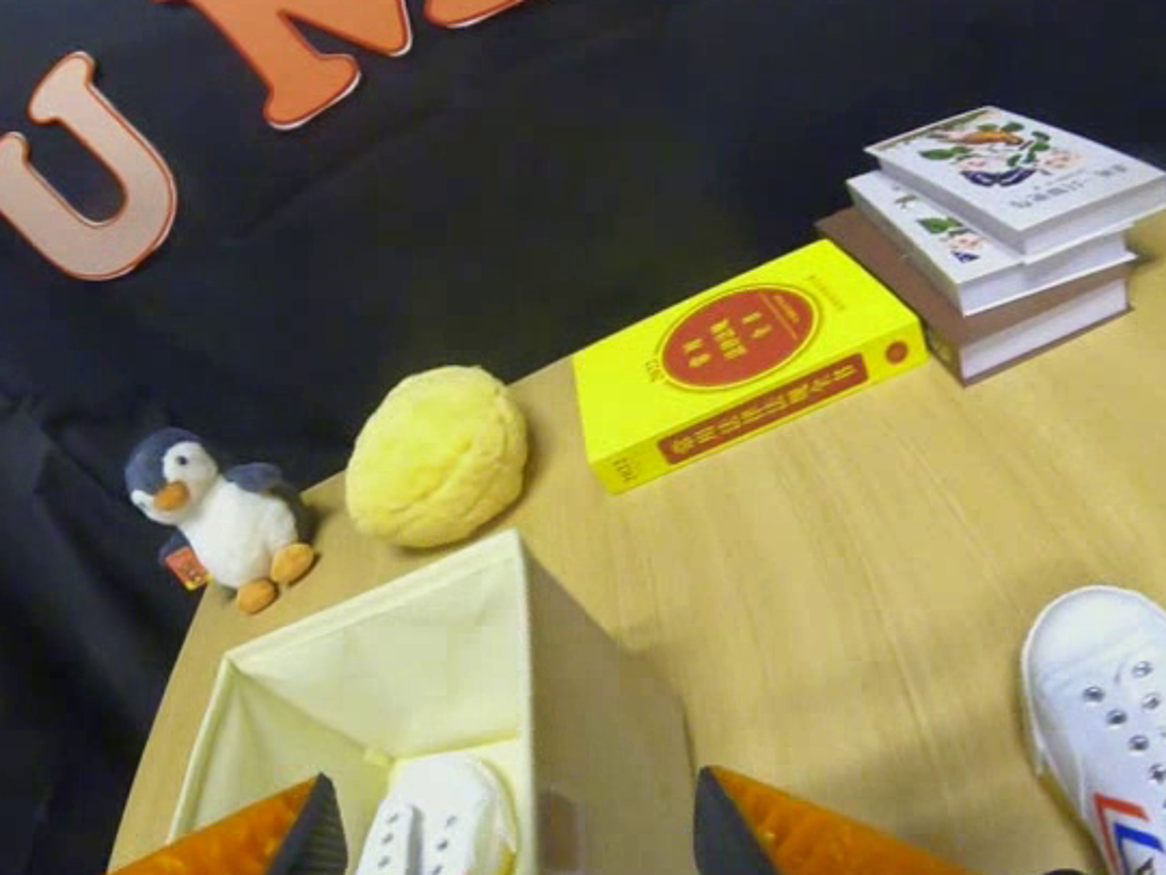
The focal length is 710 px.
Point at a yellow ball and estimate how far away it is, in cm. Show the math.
Position in the image: (435, 454)
Edge pixels: (350, 458), (530, 458)
Apparent span = 530 - 350 = 180 px
True span ≈ 14.0 cm
Depth = focal length · true span / apparent span = 710 · 14.0 / 180 = 55.2 cm
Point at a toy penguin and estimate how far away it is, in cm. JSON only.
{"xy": [223, 517], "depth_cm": 64.7}
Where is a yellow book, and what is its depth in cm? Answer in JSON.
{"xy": [743, 357], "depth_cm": 48.5}
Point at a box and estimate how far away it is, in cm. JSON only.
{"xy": [614, 860], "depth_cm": 19.6}
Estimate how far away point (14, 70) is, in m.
0.538
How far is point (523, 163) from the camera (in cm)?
64.2
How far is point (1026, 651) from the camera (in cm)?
23.8
